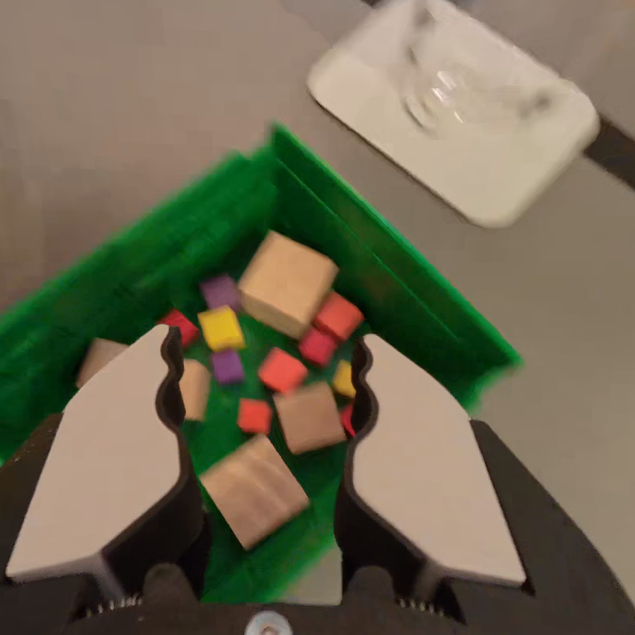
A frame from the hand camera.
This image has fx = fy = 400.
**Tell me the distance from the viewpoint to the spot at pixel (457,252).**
It's roughly 36.8 centimeters from the lens.

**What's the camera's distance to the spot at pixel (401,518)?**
The depth is 6.7 centimeters.

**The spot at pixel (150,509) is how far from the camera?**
I'd say 6.1 centimeters.

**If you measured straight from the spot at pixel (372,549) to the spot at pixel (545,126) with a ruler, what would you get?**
Just about 44.4 centimeters.

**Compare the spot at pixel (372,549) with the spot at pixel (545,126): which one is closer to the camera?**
The spot at pixel (372,549), I think.

